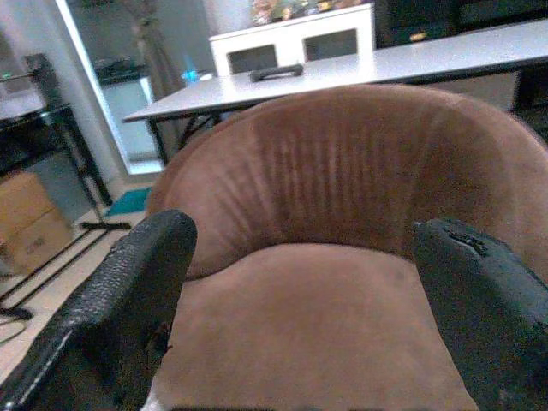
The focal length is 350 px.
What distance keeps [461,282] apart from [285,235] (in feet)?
2.761

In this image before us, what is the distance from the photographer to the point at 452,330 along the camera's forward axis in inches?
3.18

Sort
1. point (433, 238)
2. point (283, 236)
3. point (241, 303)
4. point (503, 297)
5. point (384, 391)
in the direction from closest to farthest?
point (503, 297), point (433, 238), point (384, 391), point (241, 303), point (283, 236)

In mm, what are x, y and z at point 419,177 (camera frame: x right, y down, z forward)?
(294, -54, 715)

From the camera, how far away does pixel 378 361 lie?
1.814 ft

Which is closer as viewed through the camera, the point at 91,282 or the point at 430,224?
the point at 91,282

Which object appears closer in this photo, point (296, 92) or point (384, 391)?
point (384, 391)

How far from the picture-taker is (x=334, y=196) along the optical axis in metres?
0.828

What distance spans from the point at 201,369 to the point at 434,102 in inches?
27.24

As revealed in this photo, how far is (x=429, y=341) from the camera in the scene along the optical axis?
577mm

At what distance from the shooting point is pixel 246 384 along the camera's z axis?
56.4cm

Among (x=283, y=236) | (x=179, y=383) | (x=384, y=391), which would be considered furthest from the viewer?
(x=283, y=236)

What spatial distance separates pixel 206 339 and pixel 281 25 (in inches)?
51.95

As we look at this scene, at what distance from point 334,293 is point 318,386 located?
200mm

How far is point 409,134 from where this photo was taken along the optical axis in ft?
2.399

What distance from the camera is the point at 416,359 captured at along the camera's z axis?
55.0 centimetres

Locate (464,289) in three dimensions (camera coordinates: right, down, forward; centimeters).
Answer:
(4.0, 1.8, 7.3)

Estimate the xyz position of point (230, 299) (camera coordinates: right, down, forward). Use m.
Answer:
(-0.096, 0.202, 0.738)

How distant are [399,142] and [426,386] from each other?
0.465 meters

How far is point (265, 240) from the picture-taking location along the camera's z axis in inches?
36.16

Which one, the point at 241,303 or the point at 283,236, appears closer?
the point at 241,303

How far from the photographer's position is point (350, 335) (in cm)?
60.2

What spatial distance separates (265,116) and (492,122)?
500mm
